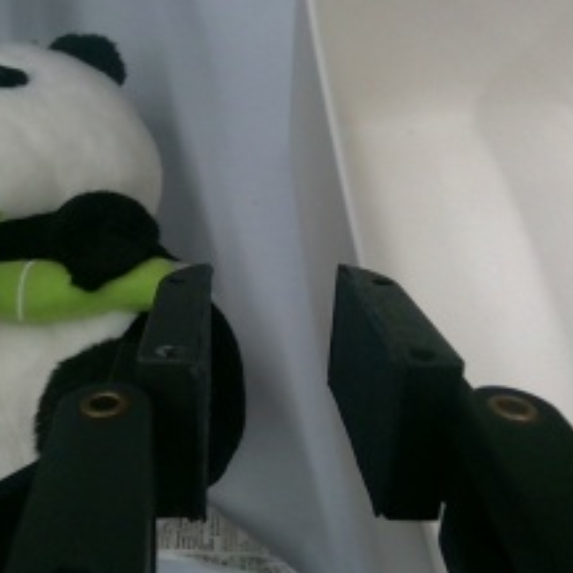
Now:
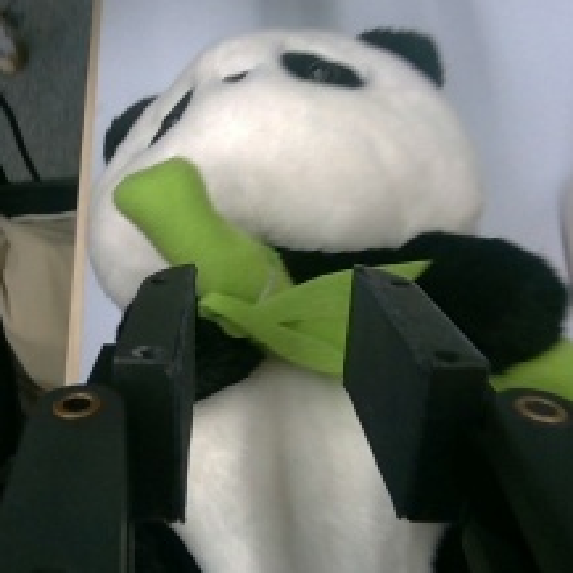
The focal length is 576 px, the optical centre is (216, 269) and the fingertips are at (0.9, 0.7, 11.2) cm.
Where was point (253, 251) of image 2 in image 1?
out of view
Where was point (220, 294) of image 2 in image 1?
out of view
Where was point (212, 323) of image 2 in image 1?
out of view
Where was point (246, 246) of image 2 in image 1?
out of view
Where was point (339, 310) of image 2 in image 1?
out of view
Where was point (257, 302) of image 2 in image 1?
out of view
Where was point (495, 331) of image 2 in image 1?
[80, 258]
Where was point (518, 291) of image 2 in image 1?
[99, 227]
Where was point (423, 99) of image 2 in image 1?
[80, 90]
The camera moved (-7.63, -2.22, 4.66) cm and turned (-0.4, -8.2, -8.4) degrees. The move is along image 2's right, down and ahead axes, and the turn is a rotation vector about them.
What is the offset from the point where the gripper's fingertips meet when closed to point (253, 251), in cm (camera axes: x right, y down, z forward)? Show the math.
In image 1: out of view, so can't triangulate
Depth ≈ 13.2 cm
Right of the camera = (x − centre x) × depth / focal length = (253 − 216) × 13.2 / 576 = 0.8 cm
Down from the camera = (y − centre y) × depth / focal length = (251 − 269) × 13.2 / 576 = -0.4 cm
From the fingertips = (right, down, depth) − fingertips = (0.8, -0.4, 13.2) − (0.9, 0.7, 11.2) = (-0.1, -1.1, 2.0) cm
Is that point where the fingertips would close? no
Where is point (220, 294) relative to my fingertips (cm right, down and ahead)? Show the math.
In image 1: out of view, so can't triangulate
Depth ≈ 12.6 cm
Right of the camera = (x − centre x) × depth / focal length = (220 − 216) × 12.6 / 576 = 0.1 cm
Down from the camera = (y − centre y) × depth / focal length = (294 − 269) × 12.6 / 576 = 0.5 cm
From the fingertips = (right, down, depth) − fingertips = (0.1, 0.5, 12.6) − (0.9, 0.7, 11.2) = (-0.8, -0.2, 1.4) cm
Is that point where the fingertips would close? maybe
